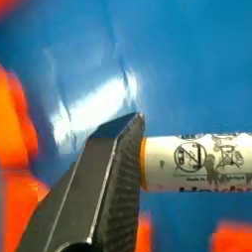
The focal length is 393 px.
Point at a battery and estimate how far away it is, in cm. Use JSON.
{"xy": [238, 161], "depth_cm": 9.4}
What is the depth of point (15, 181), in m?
0.13
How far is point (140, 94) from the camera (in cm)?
15.0
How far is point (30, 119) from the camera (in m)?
0.15
